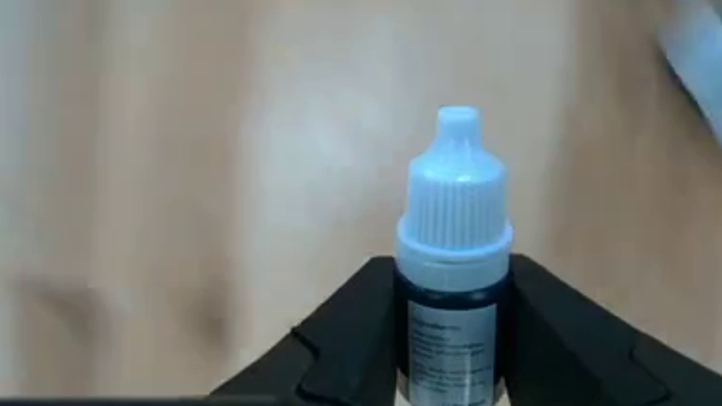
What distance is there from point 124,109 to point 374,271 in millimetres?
127

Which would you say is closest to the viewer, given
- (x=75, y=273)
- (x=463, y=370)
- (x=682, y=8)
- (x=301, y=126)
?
(x=463, y=370)

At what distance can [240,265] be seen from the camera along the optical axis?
0.188 metres

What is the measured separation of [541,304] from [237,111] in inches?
4.91

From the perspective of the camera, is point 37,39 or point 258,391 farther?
point 37,39

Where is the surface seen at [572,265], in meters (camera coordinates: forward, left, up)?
(0.165, -0.057, -0.017)

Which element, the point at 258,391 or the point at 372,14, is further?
the point at 372,14

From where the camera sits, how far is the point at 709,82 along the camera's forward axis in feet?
0.450

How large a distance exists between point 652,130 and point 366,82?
0.078 meters

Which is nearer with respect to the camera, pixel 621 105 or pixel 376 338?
pixel 376 338

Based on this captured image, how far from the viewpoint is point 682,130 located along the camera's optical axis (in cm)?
15.5

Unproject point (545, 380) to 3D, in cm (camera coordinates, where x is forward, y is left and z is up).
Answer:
(7.9, -2.4, -2.3)

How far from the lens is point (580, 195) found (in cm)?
16.2

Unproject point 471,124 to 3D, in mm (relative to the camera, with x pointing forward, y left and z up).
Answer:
(85, -16, 11)

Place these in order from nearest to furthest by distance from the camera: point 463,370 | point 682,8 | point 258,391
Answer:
point 258,391, point 463,370, point 682,8

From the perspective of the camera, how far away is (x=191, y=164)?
7.43 inches

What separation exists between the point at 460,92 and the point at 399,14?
28mm

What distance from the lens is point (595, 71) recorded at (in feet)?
0.520

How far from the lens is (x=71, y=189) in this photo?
199 mm

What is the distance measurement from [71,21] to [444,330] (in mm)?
164

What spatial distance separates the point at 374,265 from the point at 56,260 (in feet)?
0.468

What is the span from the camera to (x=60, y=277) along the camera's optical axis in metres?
0.203

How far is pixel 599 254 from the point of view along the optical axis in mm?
163
